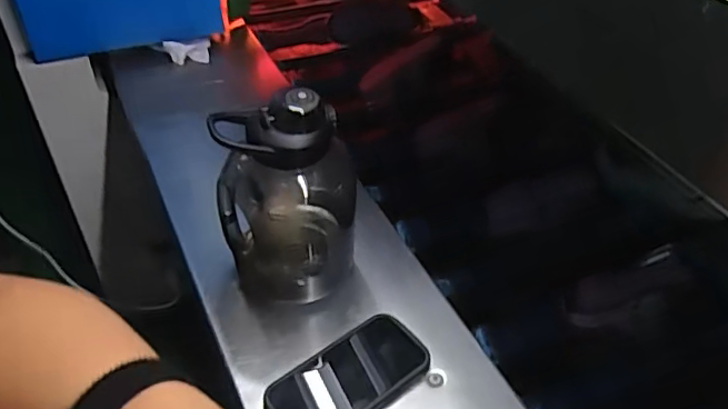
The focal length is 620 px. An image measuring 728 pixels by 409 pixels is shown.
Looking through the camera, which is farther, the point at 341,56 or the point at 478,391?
the point at 341,56

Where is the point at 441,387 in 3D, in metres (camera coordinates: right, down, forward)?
(0.076, 0.177, 0.597)

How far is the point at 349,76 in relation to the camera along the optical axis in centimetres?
111.1

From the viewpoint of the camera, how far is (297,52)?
1.265 m

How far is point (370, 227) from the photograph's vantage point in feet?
2.338

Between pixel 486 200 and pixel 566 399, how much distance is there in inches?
11.46

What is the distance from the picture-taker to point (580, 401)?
656 mm

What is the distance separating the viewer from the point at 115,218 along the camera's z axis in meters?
1.214

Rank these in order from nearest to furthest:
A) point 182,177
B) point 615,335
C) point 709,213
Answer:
point 615,335, point 709,213, point 182,177

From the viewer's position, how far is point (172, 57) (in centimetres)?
104.1

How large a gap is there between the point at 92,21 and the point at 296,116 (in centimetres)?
113.8

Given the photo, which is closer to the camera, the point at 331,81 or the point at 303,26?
the point at 331,81

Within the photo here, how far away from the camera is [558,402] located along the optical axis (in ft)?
2.167

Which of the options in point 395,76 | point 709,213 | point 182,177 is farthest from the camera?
point 395,76

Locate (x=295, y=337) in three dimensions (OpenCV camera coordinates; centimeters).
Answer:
(-7.0, 13.5, 63.5)

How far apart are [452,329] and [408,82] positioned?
545mm

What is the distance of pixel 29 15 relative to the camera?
149.1cm

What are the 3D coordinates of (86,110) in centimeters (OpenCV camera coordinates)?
(-46.9, -15.9, 108.1)

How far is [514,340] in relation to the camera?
68.3 cm

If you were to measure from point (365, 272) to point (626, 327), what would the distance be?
0.964ft

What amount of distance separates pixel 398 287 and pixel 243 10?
78.3 cm

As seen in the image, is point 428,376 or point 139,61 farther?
point 139,61

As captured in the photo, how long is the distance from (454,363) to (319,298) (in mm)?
157
